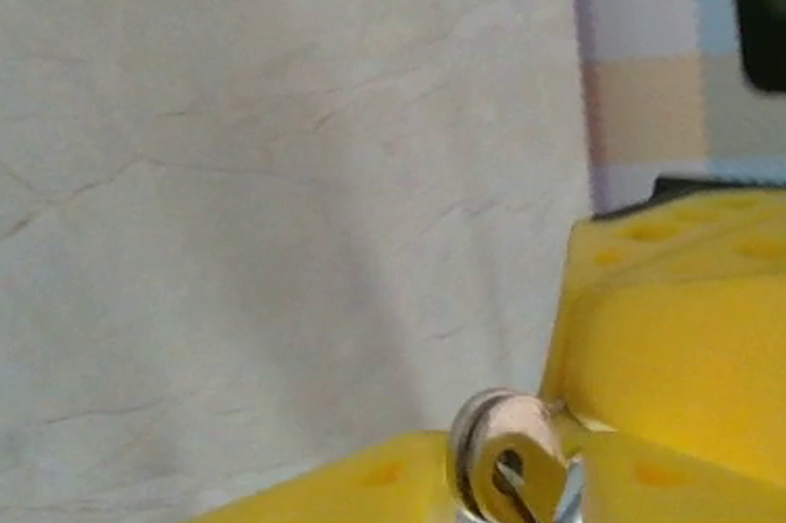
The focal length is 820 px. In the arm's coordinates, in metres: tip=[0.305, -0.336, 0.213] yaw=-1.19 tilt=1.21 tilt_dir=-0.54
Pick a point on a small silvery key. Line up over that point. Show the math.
Small silvery key: at (503, 451)
Going straight down, the gripper lands: left of the image
Offset right in the image ≈ -0.008 m, after correcting for the viewing angle (in raw pixels, the point is right of the landing spot)
Offset up in the image ≈ 0.004 m
Image right, in the arm's axes = (cos(yaw), sin(yaw)) = (cos(-1.19), sin(-1.19)) = (0.372, -0.928)
Image up, in the arm's axes = (-sin(yaw), cos(yaw)) = (0.928, 0.372)
Move = offset right × image right + offset up × image up = -0.008 × (0.372, -0.928) + 0.004 × (0.928, 0.372) = (0.001, 0.009) m
Goal = tip + move = (0.305, -0.336) + (0.001, 0.009) = (0.306, -0.327) m
Distance to move = √(0.001² + 0.009²) = 0.009 m
Already lined up (within 0.02 m)? 0.009 < 0.02, so yes
